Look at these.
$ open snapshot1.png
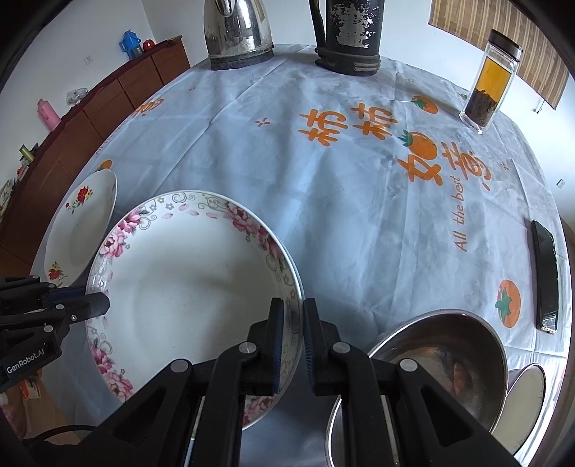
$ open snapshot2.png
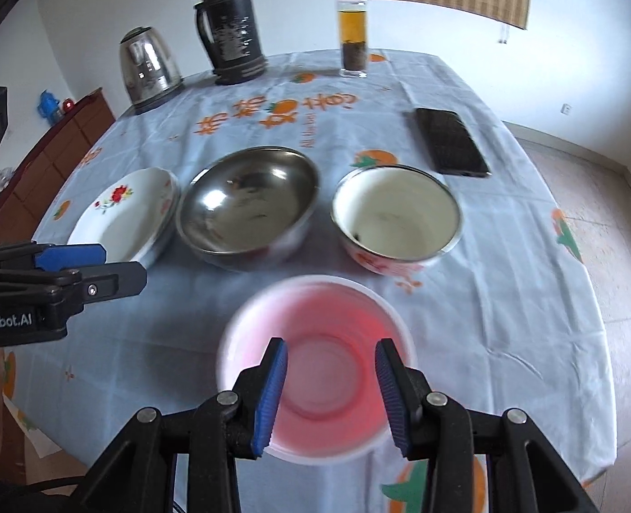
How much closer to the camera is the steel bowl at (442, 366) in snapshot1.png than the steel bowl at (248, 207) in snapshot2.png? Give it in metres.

0.154 m

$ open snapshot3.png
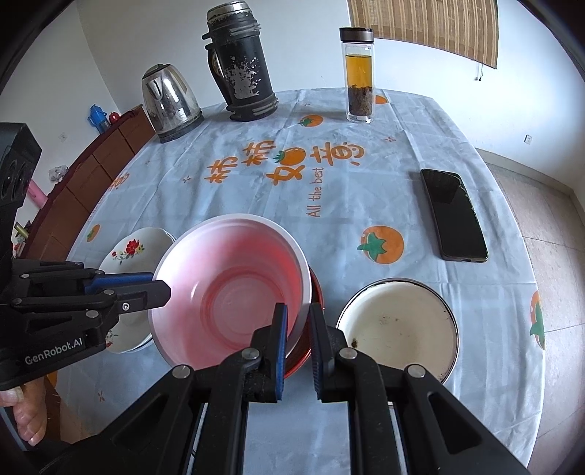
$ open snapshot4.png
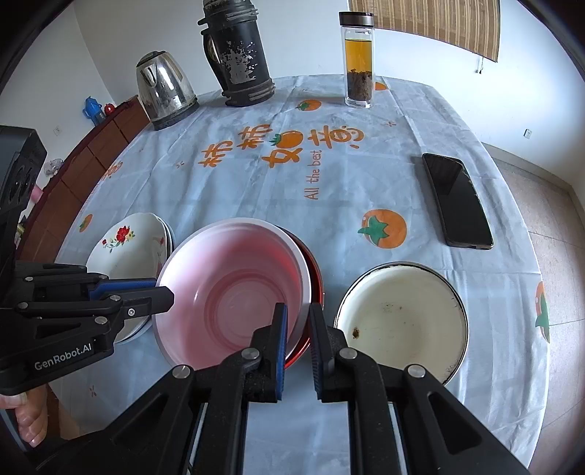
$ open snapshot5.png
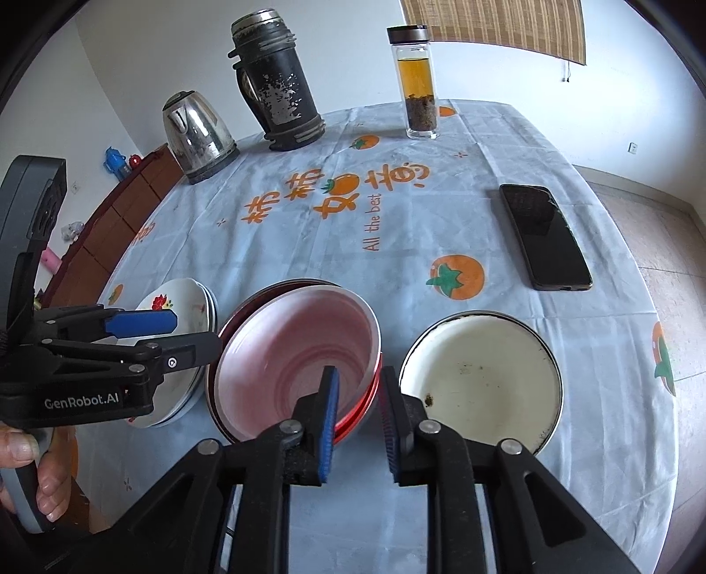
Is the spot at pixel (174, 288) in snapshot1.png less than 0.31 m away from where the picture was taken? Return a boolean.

True

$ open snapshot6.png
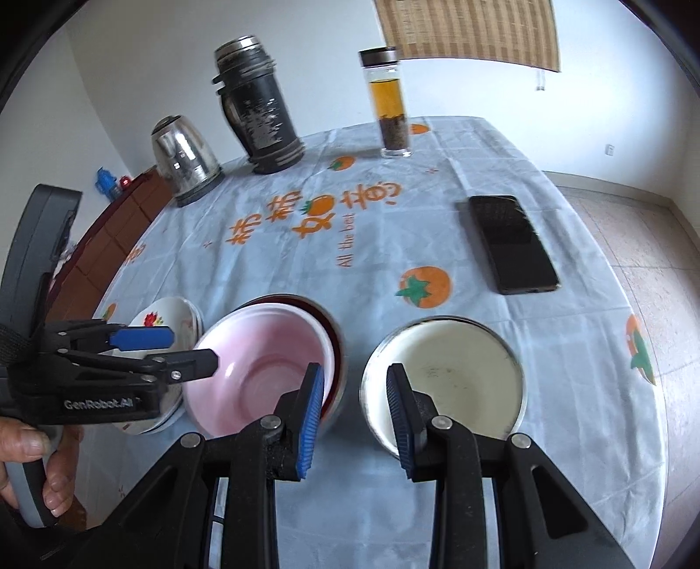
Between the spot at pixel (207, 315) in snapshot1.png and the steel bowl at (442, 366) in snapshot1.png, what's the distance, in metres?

Approx. 0.174 m

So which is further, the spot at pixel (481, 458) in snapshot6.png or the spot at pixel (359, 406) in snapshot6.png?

The spot at pixel (359, 406) in snapshot6.png

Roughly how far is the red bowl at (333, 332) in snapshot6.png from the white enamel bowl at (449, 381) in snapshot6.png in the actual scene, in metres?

Approx. 0.103 m

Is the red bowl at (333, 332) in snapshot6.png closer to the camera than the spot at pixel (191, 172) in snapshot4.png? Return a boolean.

True

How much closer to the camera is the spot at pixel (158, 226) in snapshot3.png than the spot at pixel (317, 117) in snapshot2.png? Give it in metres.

0.061 m

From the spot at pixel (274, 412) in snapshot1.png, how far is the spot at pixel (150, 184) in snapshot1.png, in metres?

Approx. 0.278 m

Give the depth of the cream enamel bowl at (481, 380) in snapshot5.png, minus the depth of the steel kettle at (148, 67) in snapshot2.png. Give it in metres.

-0.309 m

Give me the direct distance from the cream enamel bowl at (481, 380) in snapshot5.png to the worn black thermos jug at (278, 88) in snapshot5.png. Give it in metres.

Approx. 0.564 m

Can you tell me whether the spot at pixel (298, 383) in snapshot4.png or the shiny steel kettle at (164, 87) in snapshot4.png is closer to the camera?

The spot at pixel (298, 383) in snapshot4.png

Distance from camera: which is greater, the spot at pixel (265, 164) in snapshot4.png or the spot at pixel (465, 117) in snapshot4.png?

The spot at pixel (465, 117) in snapshot4.png

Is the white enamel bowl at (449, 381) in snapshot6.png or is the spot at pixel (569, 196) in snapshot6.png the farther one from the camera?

The spot at pixel (569, 196) in snapshot6.png

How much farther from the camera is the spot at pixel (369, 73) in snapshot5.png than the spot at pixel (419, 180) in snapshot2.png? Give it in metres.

0.994 m

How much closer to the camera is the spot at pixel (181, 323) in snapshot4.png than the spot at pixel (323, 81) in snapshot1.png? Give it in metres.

0.151 m

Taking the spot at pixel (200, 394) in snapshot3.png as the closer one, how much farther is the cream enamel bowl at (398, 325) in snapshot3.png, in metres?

Approx. 0.134 m

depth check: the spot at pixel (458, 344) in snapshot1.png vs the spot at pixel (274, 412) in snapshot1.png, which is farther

The spot at pixel (274, 412) in snapshot1.png

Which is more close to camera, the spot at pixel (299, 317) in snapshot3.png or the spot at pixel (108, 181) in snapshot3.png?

The spot at pixel (299, 317) in snapshot3.png

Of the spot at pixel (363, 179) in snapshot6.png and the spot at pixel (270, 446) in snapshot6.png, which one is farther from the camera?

The spot at pixel (363, 179) in snapshot6.png

